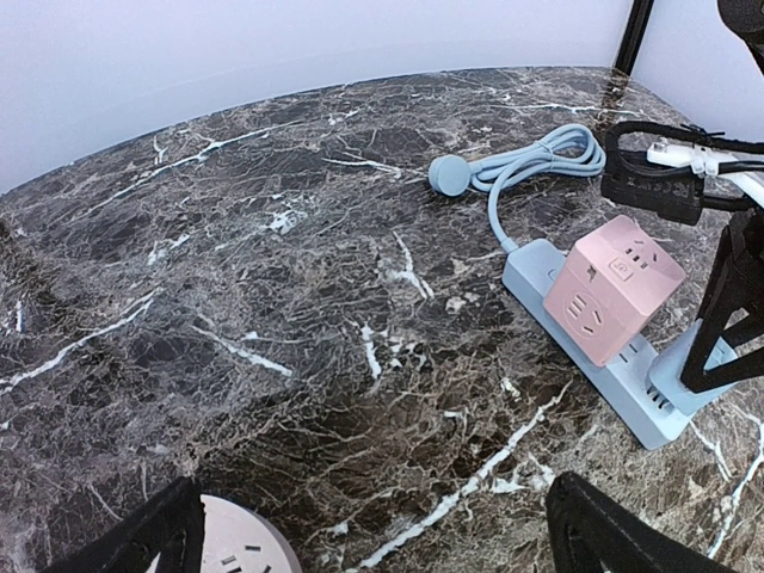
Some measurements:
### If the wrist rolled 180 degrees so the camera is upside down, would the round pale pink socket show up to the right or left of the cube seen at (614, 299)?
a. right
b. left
a

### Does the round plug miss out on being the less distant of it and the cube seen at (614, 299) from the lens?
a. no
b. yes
b

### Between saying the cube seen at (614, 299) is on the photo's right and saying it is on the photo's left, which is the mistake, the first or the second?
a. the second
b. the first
a

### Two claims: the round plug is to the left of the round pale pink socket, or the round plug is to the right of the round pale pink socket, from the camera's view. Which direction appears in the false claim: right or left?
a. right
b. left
b

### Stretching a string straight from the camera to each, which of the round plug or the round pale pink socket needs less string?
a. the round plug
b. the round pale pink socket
b

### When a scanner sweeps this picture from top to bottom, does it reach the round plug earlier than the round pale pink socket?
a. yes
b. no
a

